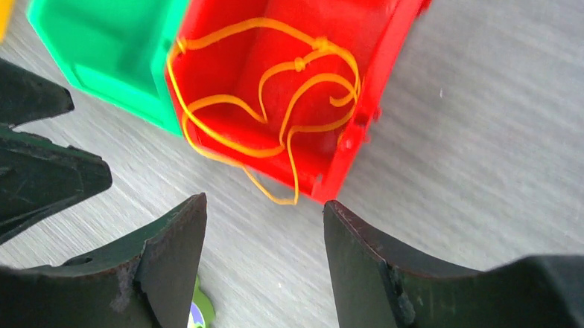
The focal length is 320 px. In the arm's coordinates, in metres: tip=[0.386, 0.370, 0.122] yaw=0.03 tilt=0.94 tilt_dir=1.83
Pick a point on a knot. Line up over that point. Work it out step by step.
Knot: at (299, 64)
Going straight down, the gripper lands at: (294, 195)
Error right in the image: about -0.002 m
Error up in the image: about 0.097 m
Image right, in the arm's axes = (cos(yaw), sin(yaw)) = (cos(0.03), sin(0.03)) = (1.000, 0.030)
Image up, in the arm's axes = (-sin(yaw), cos(yaw)) = (-0.030, 1.000)
Move = error right * image right + error up * image up = -0.002 * (1.000, 0.030) + 0.097 * (-0.030, 1.000) = (-0.005, 0.097) m
Target = tip + move = (0.386, 0.370) + (-0.005, 0.097) = (0.381, 0.467) m
Distance to move = sqrt((-0.005)^2 + 0.097^2) = 0.097 m
Lined up before the move (within 0.02 m)? 0.097 >= 0.02, so no
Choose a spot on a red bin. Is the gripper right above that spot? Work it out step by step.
Red bin: at (363, 17)
Going straight down, the gripper lands at: (294, 195)
Error right in the image: about 0.045 m
Error up in the image: about 0.127 m
Image right, in the arm's axes = (cos(yaw), sin(yaw)) = (cos(0.03), sin(0.03)) = (1.000, 0.030)
Image up, in the arm's axes = (-sin(yaw), cos(yaw)) = (-0.030, 1.000)
Move = error right * image right + error up * image up = 0.045 * (1.000, 0.030) + 0.127 * (-0.030, 1.000) = (0.041, 0.128) m
Target = tip + move = (0.386, 0.370) + (0.041, 0.128) = (0.427, 0.498) m
Distance to move = sqrt(0.041^2 + 0.128^2) = 0.134 m
Lined up (within 0.02 m)? 0.134 >= 0.02, so no
